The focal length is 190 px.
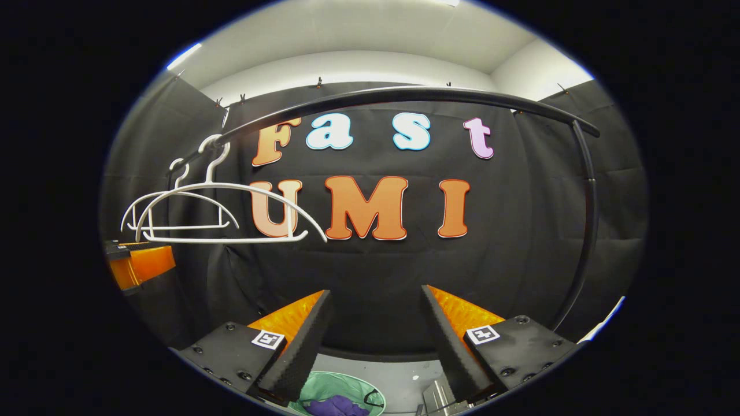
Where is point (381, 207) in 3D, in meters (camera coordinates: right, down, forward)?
(0.047, -0.026, 0.838)

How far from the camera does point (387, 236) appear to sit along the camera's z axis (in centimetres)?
83.3

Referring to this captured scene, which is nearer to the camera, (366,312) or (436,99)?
(436,99)

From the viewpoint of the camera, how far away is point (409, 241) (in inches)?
32.74

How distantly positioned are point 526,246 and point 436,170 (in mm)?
789

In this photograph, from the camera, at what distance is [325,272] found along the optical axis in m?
0.847

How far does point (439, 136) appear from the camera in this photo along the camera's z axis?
0.853 m

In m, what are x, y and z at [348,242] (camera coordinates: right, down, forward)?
(-0.106, 0.159, 0.842)

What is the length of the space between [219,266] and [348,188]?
36.37 inches

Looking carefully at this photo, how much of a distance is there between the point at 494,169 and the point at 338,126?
904 mm

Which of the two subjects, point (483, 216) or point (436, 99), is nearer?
point (436, 99)

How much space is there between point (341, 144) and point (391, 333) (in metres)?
1.206

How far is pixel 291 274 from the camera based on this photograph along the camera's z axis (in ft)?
2.820

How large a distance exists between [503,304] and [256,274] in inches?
60.49

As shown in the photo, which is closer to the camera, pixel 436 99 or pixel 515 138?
pixel 436 99

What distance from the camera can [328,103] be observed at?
6.19 inches

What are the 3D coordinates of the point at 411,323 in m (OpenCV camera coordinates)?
(0.219, 0.700, 0.828)

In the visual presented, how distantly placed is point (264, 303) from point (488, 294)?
135.5 centimetres

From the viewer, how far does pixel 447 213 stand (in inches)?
32.63

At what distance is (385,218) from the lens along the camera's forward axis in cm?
83.6

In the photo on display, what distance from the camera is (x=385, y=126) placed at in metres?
0.867
